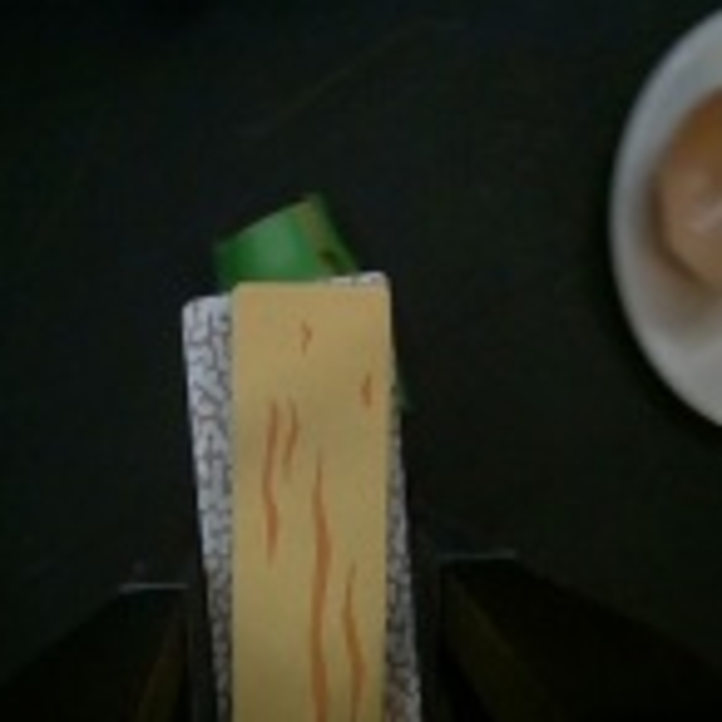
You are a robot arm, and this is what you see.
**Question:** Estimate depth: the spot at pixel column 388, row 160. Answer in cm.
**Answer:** 28.0 centimetres

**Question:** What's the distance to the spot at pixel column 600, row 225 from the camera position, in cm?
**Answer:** 27.8 centimetres

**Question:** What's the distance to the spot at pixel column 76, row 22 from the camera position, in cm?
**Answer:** 28.5 centimetres

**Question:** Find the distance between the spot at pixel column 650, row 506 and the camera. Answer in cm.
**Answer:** 27.4 centimetres

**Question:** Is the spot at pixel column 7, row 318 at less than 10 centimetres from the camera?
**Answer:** no

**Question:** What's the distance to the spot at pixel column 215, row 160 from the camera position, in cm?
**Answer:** 28.1 centimetres

